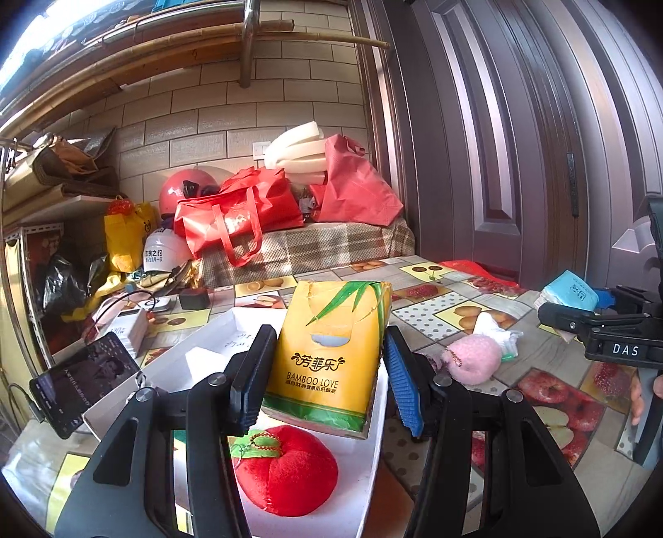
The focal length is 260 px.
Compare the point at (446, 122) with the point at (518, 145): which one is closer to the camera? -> Measured from the camera, the closer of the point at (446, 122) and the point at (518, 145) is the point at (518, 145).
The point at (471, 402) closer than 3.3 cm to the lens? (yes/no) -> No
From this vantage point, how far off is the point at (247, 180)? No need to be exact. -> From the viewpoint of this photo, the point at (247, 180) is 76 cm away.
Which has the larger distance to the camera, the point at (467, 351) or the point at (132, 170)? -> Of the point at (467, 351) and the point at (132, 170), the one with the larger depth is the point at (132, 170).
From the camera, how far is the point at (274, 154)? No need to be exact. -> The distance from the camera to the point at (274, 154) is 81 cm.
